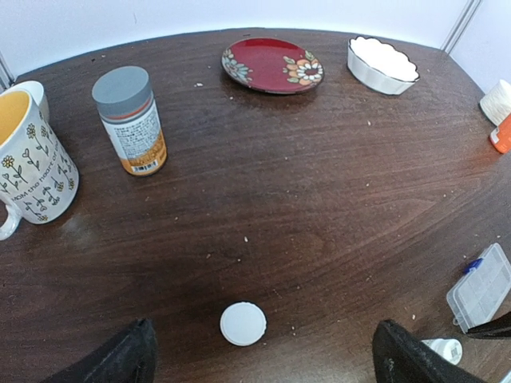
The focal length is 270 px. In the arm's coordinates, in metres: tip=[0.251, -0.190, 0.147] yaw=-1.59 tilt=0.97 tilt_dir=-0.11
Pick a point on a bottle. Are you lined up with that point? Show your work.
Bottle: pixel (123, 96)
Where the gripper would land if lowered vertically: (249, 340)
Error right in the image ≈ -0.111 m
Error up in the image ≈ 0.161 m
Image right, in the arm's axes = (cos(yaw), sin(yaw)) = (cos(-1.59), sin(-1.59)) = (-0.019, -1.000)
Image up, in the arm's axes = (-sin(yaw), cos(yaw)) = (1.000, -0.019)
Move = error right * image right + error up * image up = -0.111 * (-0.019, -1.000) + 0.161 * (1.000, -0.019) = (0.163, 0.108) m
Goal = tip + move = (0.251, -0.190) + (0.163, 0.108) = (0.414, -0.082) m
Distance to move = sqrt(0.163^2 + 0.108^2) = 0.196 m
Lined up (within 0.02 m)? 0.196 >= 0.02, so no
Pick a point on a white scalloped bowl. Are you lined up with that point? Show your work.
White scalloped bowl: pixel (380, 76)
Where the gripper would land if lowered vertically: (249, 340)
Error right in the image ≈ 0.198 m
Error up in the image ≈ 0.359 m
Image right, in the arm's axes = (cos(yaw), sin(yaw)) = (cos(-1.59), sin(-1.59)) = (-0.019, -1.000)
Image up, in the arm's axes = (-sin(yaw), cos(yaw)) = (1.000, -0.019)
Move = error right * image right + error up * image up = 0.198 * (-0.019, -1.000) + 0.359 * (1.000, -0.019) = (0.355, -0.205) m
Goal = tip + move = (0.251, -0.190) + (0.355, -0.205) = (0.606, -0.395) m
Distance to move = sqrt(0.355^2 + (-0.205)^2) = 0.410 m
Lined up (within 0.02 m)? 0.410 >= 0.02, so no
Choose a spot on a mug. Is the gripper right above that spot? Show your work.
Mug: pixel (37, 171)
Where the gripper would land if lowered vertically: (249, 340)
Error right in the image ≈ -0.193 m
Error up in the image ≈ 0.109 m
Image right, in the arm's axes = (cos(yaw), sin(yaw)) = (cos(-1.59), sin(-1.59)) = (-0.019, -1.000)
Image up, in the arm's axes = (-sin(yaw), cos(yaw)) = (1.000, -0.019)
Move = error right * image right + error up * image up = -0.193 * (-0.019, -1.000) + 0.109 * (1.000, -0.019) = (0.113, 0.191) m
Goal = tip + move = (0.251, -0.190) + (0.113, 0.191) = (0.364, 0.001) m
Distance to move = sqrt(0.113^2 + 0.191^2) = 0.222 m
Lined up (within 0.02 m)? 0.222 >= 0.02, so no
